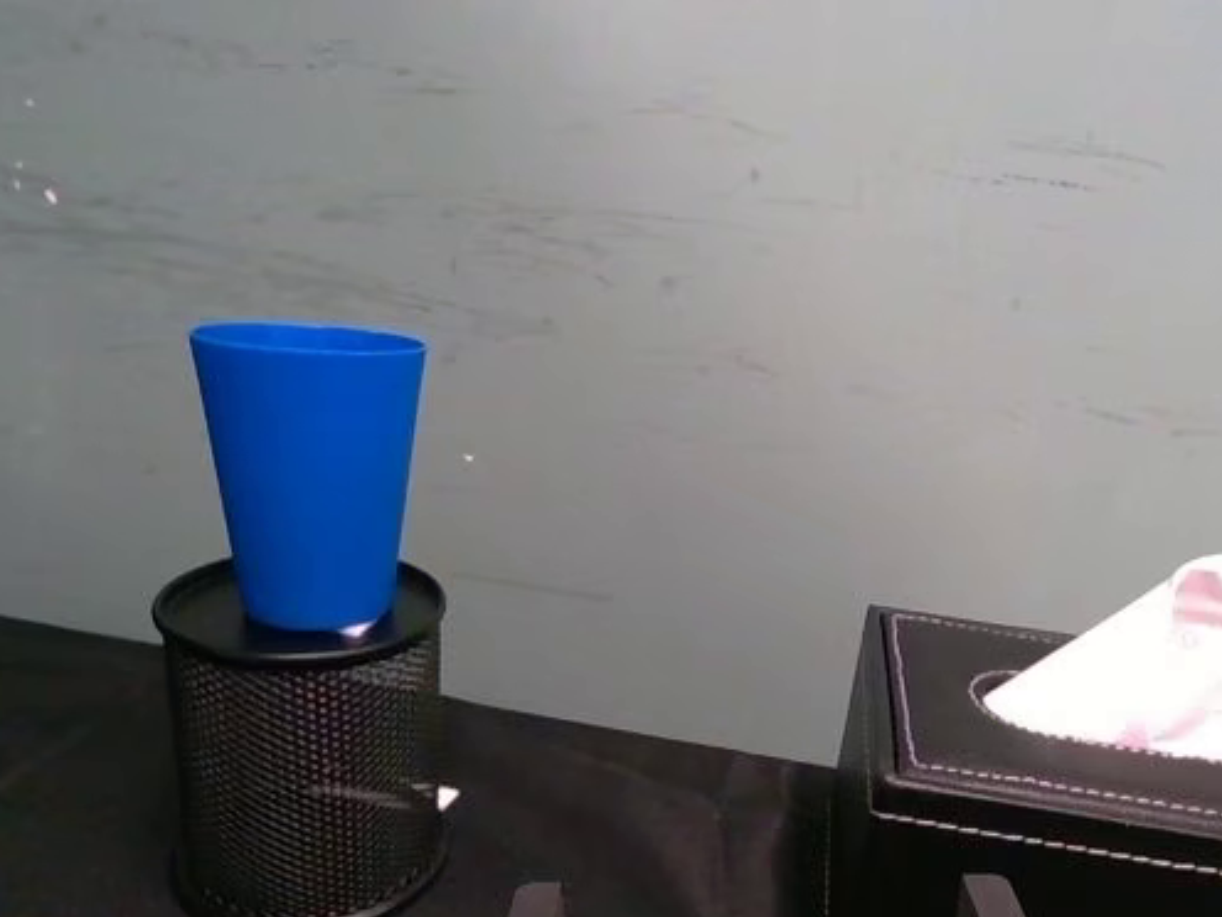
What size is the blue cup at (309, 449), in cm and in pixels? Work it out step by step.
Actual size ≈ 9.1 cm
Endpoints: (309, 326), (309, 629)
Size in pixels = 629 - 326 = 303 px
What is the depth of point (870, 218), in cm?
59.0
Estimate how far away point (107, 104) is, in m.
0.653
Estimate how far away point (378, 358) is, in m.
0.253
